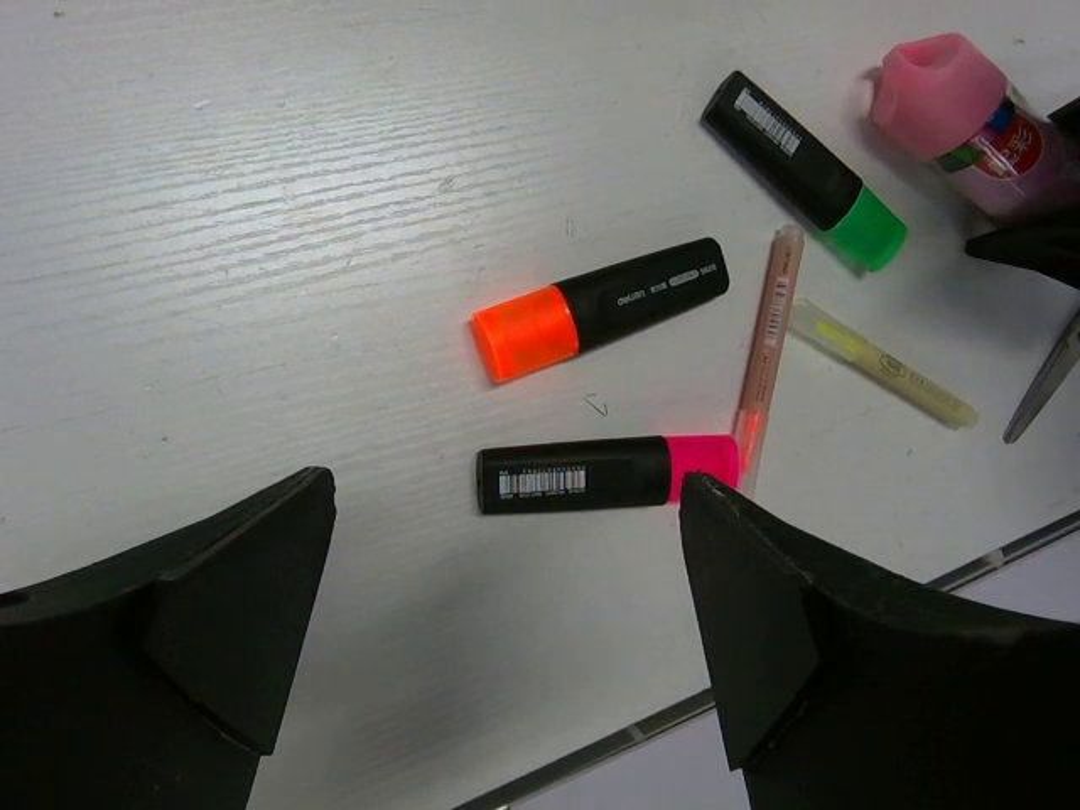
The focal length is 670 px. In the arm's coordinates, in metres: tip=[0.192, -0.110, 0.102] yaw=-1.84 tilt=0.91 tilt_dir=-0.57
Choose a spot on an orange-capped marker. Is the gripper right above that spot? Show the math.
Orange-capped marker: pixel (545, 328)
Spot straight below the gripper: (420, 450)
Gap right in the image: about 0.041 m
Gap up in the image: about 0.043 m
Image right, in the arm's axes = (cos(yaw), sin(yaw)) = (cos(-1.84), sin(-1.84)) = (-0.266, -0.964)
Image up, in the arm's axes = (-sin(yaw), cos(yaw)) = (0.964, -0.266)
Move = gap right * image right + gap up * image up = 0.041 * (-0.266, -0.964) + 0.043 * (0.964, -0.266) = (0.031, -0.051) m
Goal = tip + move = (0.192, -0.110) + (0.031, -0.051) = (0.223, -0.161) m
Length of the move = sqrt(0.031^2 + (-0.051)^2) = 0.060 m
Lined up (within 0.02 m)? 0.060 >= 0.02, so no
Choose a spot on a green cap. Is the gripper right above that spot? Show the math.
Green cap: pixel (868, 237)
Spot straight below the gripper: (420, 450)
Gap right in the image: about 0.188 m
Gap up in the image: about 0.088 m
Image right, in the arm's axes = (cos(yaw), sin(yaw)) = (cos(-1.84), sin(-1.84)) = (-0.266, -0.964)
Image up, in the arm's axes = (-sin(yaw), cos(yaw)) = (0.964, -0.266)
Move = gap right * image right + gap up * image up = 0.188 * (-0.266, -0.964) + 0.088 * (0.964, -0.266) = (0.035, -0.205) m
Goal = tip + move = (0.192, -0.110) + (0.035, -0.205) = (0.227, -0.315) m
Length of the move = sqrt(0.035^2 + (-0.205)^2) = 0.208 m
Lined up (within 0.02 m)? 0.208 >= 0.02, so no
